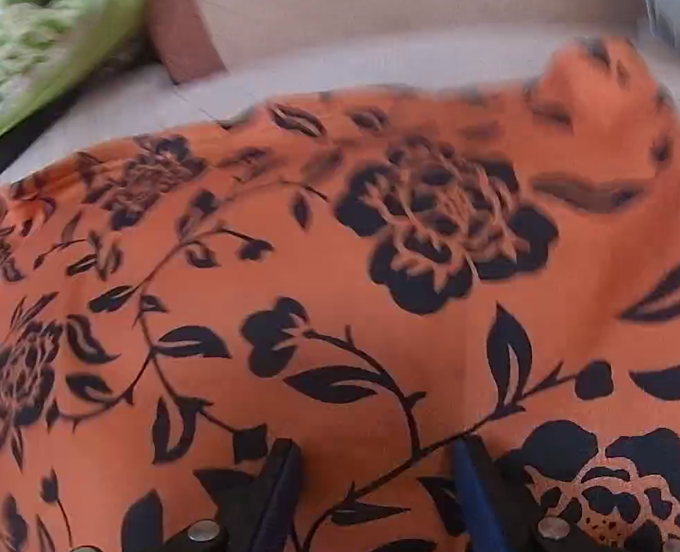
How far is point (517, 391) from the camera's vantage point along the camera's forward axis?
113mm

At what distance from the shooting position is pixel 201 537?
0.071 meters

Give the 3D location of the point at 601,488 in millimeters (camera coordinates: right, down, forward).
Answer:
(71, 56, 88)

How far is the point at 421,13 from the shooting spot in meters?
0.353

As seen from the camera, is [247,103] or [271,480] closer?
[271,480]

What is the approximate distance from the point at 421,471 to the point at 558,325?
62 millimetres

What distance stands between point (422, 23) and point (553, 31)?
0.126 meters

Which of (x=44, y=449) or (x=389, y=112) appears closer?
(x=44, y=449)

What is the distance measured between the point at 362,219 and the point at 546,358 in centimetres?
8.8

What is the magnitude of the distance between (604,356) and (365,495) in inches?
3.28

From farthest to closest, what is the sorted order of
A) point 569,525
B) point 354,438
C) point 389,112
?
1. point 389,112
2. point 354,438
3. point 569,525

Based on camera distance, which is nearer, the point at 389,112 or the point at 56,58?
the point at 389,112

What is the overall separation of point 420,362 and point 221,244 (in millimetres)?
101

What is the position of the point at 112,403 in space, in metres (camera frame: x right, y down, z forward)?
(-0.091, 0.047, 0.147)

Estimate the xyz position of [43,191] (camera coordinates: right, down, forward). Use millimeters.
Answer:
(-237, -75, 277)

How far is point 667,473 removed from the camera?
83 millimetres

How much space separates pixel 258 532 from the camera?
0.251 ft

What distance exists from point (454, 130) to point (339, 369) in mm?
126

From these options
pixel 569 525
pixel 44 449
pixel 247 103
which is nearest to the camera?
pixel 569 525

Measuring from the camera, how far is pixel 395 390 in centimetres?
12.5

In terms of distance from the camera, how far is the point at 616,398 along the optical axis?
0.332 feet

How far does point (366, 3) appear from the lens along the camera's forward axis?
1.170 feet

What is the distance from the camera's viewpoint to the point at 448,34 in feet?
1.134
